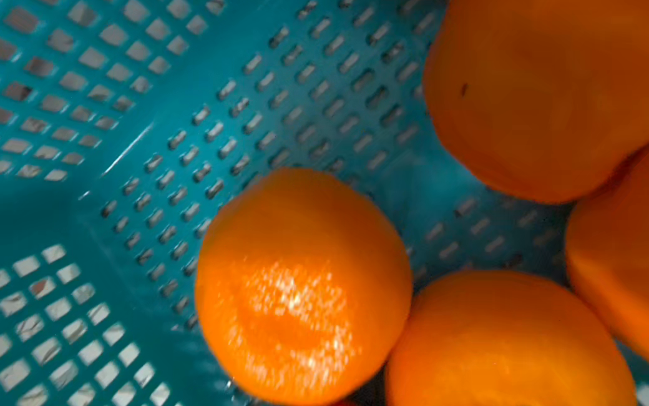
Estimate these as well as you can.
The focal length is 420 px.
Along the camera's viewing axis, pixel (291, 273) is 12.1 centimetres out.
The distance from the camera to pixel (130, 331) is 17.5 centimetres.
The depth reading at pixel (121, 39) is 13.9 centimetres.
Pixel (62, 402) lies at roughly 13.8 centimetres from the camera.
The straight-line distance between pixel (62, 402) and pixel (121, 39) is 12.1 centimetres.
